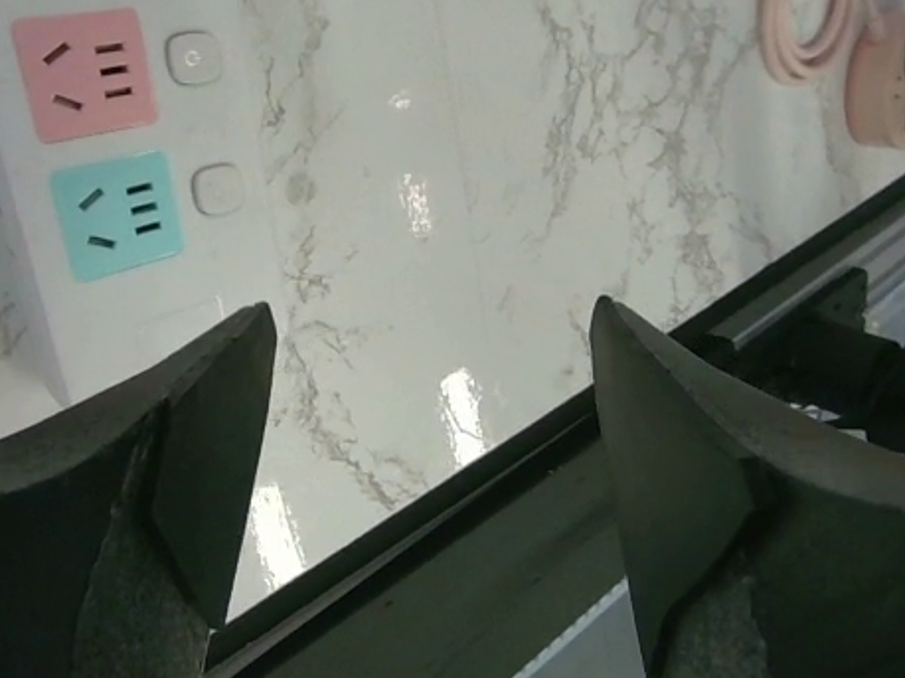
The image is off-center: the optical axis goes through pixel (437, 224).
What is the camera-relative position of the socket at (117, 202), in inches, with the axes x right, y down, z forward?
(-3.8, -0.3, 9.0)
